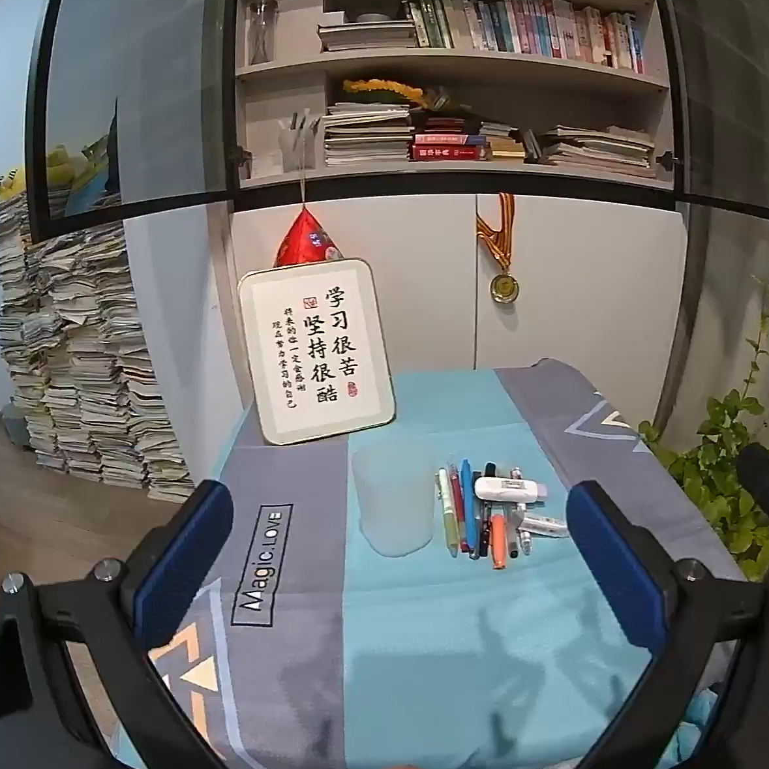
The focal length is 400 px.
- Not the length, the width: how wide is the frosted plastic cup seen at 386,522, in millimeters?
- About 68mm, judging by the image.
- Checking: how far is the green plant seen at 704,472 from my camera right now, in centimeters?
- It's 54.3cm away.
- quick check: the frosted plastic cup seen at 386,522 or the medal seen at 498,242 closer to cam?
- The frosted plastic cup, it seems.
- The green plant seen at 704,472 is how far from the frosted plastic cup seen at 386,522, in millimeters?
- Roughly 585mm.
